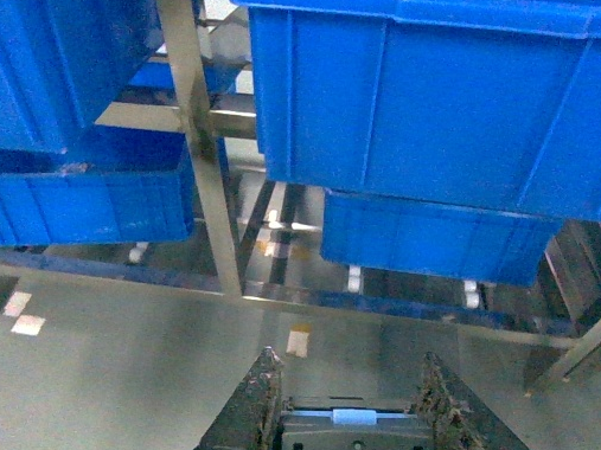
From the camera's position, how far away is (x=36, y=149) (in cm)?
47.2

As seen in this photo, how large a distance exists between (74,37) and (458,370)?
3.205 ft

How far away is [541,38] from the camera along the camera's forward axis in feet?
1.060

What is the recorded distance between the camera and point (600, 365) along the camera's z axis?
3.163 ft

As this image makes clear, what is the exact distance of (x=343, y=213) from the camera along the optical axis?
2.857ft

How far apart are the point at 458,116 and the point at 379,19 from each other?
3.79 inches

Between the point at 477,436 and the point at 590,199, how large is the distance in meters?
0.401

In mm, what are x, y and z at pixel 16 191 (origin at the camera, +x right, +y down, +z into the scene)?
(-523, -61, 875)

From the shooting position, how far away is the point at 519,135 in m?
0.374

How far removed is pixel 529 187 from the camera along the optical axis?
40.3cm

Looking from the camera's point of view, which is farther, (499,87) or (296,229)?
(296,229)

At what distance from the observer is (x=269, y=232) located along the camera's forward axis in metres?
1.317

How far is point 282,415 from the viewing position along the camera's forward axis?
3.29 inches

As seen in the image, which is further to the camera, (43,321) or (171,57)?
(43,321)

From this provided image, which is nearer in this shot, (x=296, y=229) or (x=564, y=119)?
(x=564, y=119)

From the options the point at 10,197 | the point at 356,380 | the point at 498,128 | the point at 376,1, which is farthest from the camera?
the point at 356,380

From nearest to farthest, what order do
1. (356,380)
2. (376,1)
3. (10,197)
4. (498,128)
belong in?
(376,1)
(498,128)
(10,197)
(356,380)

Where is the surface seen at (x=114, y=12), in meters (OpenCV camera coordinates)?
(-0.205, -0.234, 0.537)

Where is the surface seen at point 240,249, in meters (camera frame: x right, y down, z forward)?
(-0.113, 0.047, 0.888)

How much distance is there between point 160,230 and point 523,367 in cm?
86.6

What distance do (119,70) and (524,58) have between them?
43.8 cm

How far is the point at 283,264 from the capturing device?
124.7cm

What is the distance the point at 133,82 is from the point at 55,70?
36.1 centimetres
